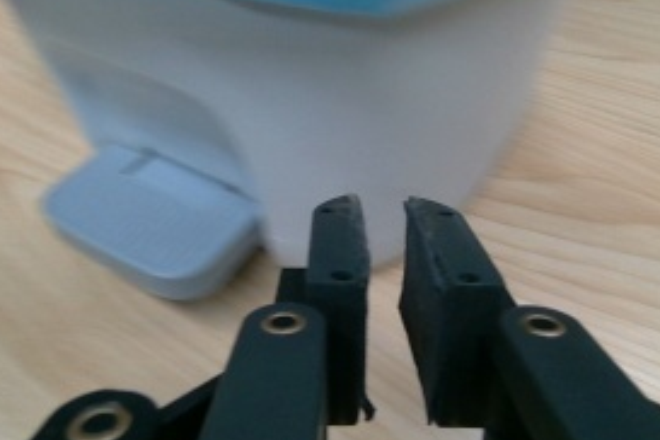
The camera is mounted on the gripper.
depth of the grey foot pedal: 6 inches.
